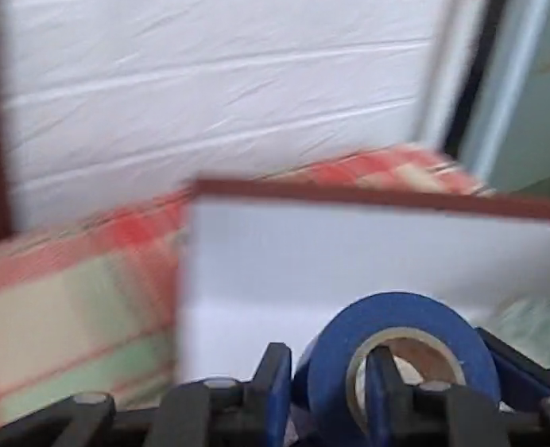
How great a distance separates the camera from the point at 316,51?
52.2 cm

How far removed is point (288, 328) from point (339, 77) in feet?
0.942

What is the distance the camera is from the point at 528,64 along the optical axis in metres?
0.714

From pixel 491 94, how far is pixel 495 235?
39.8 cm

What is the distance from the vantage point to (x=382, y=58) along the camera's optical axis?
57.6 cm

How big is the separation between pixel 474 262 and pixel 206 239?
171mm

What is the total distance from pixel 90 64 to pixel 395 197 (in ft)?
0.766

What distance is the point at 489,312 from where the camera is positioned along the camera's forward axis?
0.395 m

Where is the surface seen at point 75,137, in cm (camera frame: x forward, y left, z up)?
(42.4, 14.9, 6.4)

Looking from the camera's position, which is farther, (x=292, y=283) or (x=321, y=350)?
(x=292, y=283)

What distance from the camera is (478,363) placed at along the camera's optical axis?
0.449ft

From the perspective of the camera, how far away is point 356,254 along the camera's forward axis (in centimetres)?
35.1

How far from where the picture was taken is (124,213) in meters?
0.430

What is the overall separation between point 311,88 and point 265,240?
25.0 centimetres

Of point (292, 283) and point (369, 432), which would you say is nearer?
point (369, 432)

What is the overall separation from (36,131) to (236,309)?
193 millimetres

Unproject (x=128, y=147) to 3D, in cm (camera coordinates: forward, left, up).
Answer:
(46.0, 11.7, 6.0)

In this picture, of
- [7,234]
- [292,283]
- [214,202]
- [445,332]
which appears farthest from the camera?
[7,234]

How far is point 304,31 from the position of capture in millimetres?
500

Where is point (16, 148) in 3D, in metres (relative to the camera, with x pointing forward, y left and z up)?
(0.396, 0.186, 0.053)

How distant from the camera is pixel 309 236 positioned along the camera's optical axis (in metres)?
0.338

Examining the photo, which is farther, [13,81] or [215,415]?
[13,81]

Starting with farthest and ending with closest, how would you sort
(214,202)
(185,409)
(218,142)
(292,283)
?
(218,142), (292,283), (214,202), (185,409)
